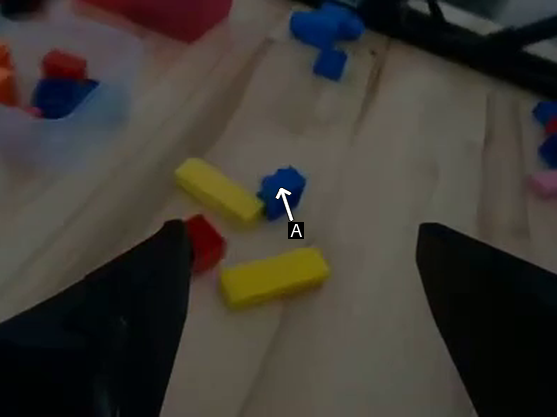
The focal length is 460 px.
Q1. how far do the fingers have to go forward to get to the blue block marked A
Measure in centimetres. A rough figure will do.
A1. 22 centimeters

